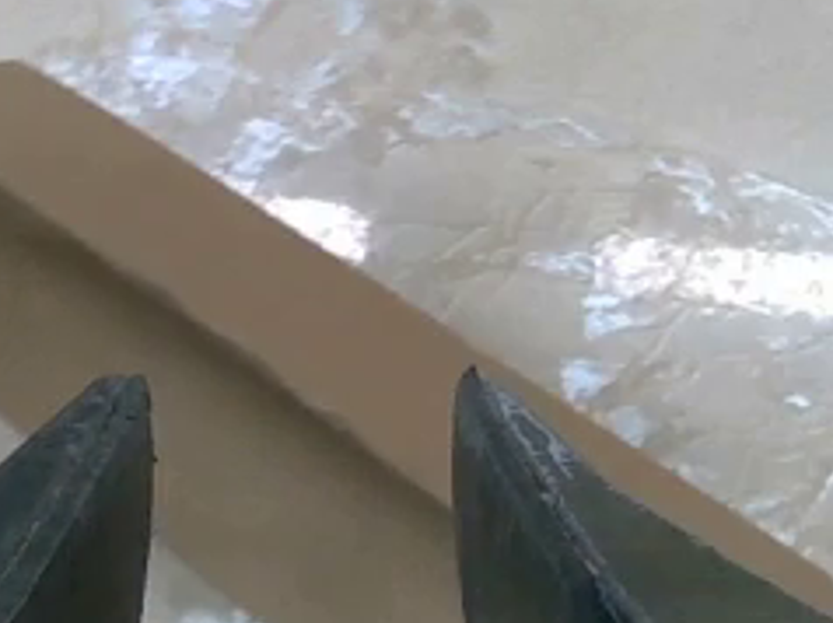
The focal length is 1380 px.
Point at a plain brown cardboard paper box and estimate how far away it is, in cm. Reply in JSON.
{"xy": [75, 257], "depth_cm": 25.6}
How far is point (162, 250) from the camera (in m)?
0.236
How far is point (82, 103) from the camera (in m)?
0.264
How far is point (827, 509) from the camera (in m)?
0.293
